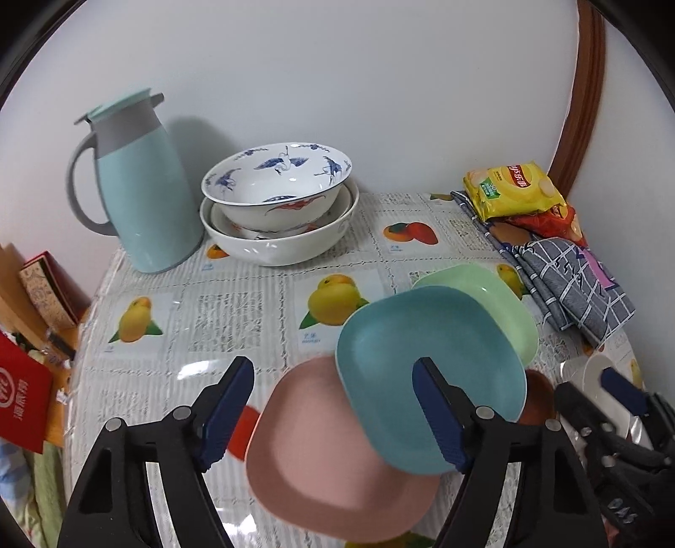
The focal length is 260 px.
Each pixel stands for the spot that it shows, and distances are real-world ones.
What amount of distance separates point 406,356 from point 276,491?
0.150 m

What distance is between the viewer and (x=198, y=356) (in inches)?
9.00

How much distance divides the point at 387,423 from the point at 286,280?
190 millimetres

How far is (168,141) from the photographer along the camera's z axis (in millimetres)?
231

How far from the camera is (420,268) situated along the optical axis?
0.311 m

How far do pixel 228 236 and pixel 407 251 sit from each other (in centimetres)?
22.2

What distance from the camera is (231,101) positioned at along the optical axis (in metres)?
0.275

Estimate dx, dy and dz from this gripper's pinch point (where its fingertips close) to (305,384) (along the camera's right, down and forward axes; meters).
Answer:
(-0.023, 0.041, 0.075)

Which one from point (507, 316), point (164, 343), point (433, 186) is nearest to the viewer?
point (164, 343)

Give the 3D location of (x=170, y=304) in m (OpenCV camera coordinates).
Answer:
(-0.194, 0.013, 0.266)

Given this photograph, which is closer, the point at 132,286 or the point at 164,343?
the point at 164,343

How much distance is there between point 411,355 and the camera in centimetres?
20.1

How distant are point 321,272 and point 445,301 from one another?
5.66 inches

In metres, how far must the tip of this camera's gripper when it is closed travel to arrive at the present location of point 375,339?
0.084

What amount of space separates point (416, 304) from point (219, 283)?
22.0cm

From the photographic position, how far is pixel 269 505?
131 mm

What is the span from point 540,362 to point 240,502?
341mm

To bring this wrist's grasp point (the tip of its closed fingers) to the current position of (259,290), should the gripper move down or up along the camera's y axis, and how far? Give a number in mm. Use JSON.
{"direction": "up", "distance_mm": 38}

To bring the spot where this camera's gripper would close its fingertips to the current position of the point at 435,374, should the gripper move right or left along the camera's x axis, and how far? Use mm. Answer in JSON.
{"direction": "right", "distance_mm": 40}

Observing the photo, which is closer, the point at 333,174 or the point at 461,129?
the point at 333,174

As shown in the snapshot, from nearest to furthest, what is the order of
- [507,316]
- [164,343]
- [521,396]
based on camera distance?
[521,396] < [164,343] < [507,316]

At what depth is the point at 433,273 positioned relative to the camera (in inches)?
10.62

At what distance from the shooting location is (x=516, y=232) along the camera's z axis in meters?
0.371

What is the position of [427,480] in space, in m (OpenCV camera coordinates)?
(0.077, 0.152, 0.161)

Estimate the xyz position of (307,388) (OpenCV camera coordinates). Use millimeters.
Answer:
(-21, 79, 205)

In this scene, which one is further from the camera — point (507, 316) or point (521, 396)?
point (507, 316)

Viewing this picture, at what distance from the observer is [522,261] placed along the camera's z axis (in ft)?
0.972
